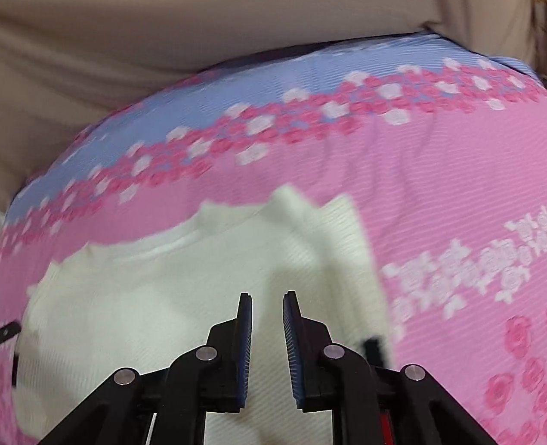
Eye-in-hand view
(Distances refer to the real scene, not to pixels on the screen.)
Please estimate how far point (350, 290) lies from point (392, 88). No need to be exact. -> approx. 32 cm
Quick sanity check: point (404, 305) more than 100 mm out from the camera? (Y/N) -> Y
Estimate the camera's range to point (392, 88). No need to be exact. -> approx. 33 cm
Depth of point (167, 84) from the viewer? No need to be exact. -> approx. 54 cm
